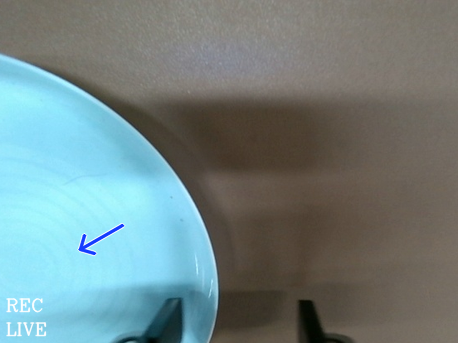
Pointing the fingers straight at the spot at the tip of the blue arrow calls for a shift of 74 millimeters left and 38 millimeters up.
